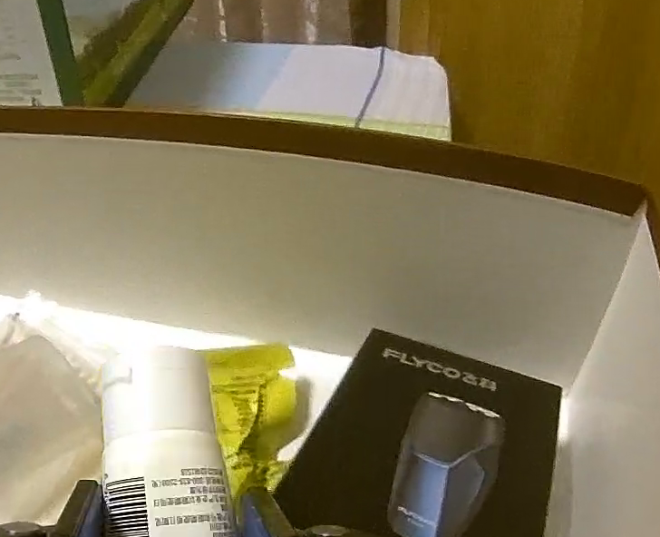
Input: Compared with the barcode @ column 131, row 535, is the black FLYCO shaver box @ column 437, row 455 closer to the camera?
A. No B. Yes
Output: A. No
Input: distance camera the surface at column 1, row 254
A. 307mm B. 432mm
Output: A. 307mm
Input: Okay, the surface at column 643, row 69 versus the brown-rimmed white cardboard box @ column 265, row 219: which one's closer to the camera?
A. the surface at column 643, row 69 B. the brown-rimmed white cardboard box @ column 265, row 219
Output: B. the brown-rimmed white cardboard box @ column 265, row 219
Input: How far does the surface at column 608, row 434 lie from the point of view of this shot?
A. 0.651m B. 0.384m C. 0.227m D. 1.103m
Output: C. 0.227m
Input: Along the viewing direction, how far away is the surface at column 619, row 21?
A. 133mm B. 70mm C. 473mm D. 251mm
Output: C. 473mm
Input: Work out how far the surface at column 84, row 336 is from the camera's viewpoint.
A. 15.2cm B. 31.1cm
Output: B. 31.1cm
